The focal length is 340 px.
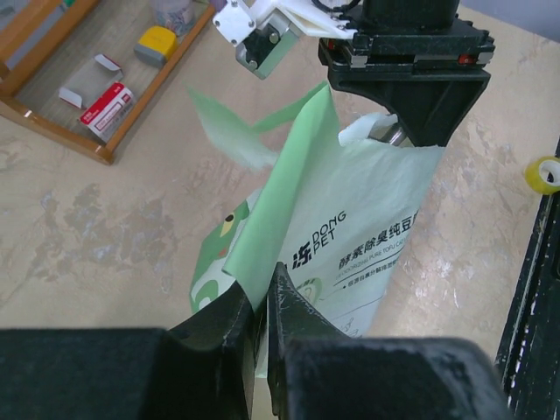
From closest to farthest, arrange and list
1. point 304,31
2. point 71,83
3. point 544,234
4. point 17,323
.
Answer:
point 304,31 → point 17,323 → point 544,234 → point 71,83

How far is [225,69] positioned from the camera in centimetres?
48.0

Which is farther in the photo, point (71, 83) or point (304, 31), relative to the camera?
point (71, 83)

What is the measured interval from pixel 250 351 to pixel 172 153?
15.24 inches

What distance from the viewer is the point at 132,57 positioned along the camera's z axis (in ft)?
1.57

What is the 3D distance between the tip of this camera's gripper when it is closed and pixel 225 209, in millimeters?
282

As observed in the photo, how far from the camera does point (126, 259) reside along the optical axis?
0.40 metres

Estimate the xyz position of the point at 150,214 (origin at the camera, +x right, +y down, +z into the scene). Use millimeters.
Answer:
(-164, 2, 416)

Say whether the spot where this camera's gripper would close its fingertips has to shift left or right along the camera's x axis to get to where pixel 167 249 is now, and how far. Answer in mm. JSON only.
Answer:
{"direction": "left", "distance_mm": 131}

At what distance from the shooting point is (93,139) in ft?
1.41

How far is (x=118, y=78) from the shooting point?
459 millimetres

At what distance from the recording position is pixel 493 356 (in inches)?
14.96

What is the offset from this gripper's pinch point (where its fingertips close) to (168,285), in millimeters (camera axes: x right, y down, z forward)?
(-126, 59, 245)

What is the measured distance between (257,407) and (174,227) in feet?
0.73

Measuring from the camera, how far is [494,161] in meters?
0.45

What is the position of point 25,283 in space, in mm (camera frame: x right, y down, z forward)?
(-299, 81, 389)

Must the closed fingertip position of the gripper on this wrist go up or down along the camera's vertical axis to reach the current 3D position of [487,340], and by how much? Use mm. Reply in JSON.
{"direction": "down", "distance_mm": 121}

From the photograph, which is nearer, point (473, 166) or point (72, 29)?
point (473, 166)

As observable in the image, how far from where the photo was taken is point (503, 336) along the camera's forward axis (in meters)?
0.39

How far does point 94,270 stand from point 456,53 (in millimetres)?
411

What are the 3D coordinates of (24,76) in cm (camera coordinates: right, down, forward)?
(-34.6, -18.2, 44.9)

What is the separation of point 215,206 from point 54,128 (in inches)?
8.40

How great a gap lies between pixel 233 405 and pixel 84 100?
49.1 cm

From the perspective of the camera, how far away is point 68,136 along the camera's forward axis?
403 millimetres

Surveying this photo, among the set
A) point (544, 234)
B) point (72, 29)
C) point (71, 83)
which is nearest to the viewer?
point (544, 234)

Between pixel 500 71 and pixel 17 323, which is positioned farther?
pixel 500 71

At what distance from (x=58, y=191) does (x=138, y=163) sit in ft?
0.34
